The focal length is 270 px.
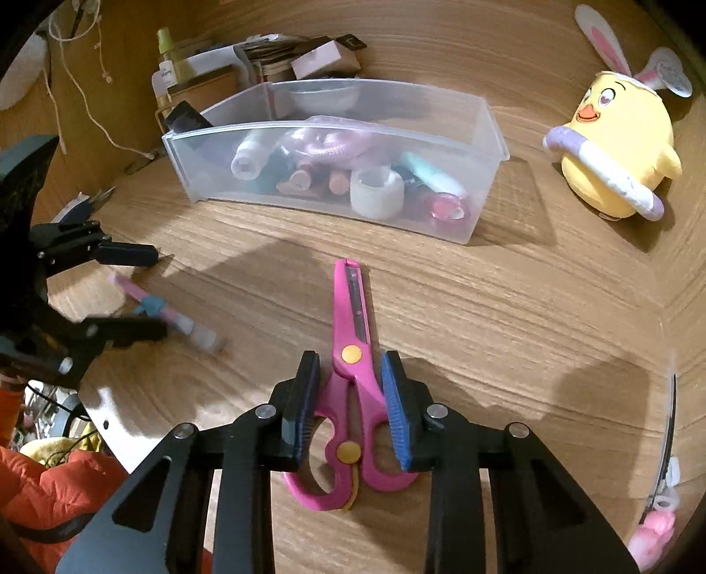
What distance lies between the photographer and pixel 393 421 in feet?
0.28

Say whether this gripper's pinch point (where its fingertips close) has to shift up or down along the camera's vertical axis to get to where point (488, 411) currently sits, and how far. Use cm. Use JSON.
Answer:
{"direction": "down", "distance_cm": 2.1}

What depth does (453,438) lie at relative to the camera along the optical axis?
6.4 cm

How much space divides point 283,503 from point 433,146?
0.619 ft

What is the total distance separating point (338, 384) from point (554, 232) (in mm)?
216

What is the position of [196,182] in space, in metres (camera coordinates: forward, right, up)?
(0.208, -0.140, 0.102)

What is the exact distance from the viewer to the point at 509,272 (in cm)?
16.0

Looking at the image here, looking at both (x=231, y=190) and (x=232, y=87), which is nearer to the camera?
(x=231, y=190)

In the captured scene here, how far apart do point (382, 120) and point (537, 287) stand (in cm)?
23.0

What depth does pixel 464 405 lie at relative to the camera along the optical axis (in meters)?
0.11

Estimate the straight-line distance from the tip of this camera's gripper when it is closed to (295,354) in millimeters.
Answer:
29

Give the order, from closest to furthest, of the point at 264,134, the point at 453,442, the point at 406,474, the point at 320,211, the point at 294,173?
the point at 453,442 → the point at 406,474 → the point at 264,134 → the point at 294,173 → the point at 320,211

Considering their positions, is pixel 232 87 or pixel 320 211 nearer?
pixel 320 211

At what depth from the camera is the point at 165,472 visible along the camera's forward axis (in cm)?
5.0

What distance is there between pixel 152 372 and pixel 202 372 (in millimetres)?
38

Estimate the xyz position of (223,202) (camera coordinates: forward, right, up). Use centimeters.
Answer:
(22.2, -11.4, 8.3)

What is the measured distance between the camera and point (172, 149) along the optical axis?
0.577 ft

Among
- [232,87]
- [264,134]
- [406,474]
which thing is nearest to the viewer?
[406,474]

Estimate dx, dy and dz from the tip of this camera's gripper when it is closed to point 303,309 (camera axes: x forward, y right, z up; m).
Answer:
(0.022, -0.026, 0.027)

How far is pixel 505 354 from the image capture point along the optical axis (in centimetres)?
12.7

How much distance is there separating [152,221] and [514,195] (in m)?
0.36

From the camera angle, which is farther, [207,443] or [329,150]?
[329,150]

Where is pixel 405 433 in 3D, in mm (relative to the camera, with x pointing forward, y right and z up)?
(71, 17, -41)

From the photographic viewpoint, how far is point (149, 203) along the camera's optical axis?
24.5 centimetres

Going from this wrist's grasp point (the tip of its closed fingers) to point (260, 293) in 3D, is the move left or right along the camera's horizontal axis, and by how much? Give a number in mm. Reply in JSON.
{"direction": "left", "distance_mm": 54}

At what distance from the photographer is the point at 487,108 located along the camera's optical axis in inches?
6.50

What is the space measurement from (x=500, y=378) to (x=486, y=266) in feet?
0.25
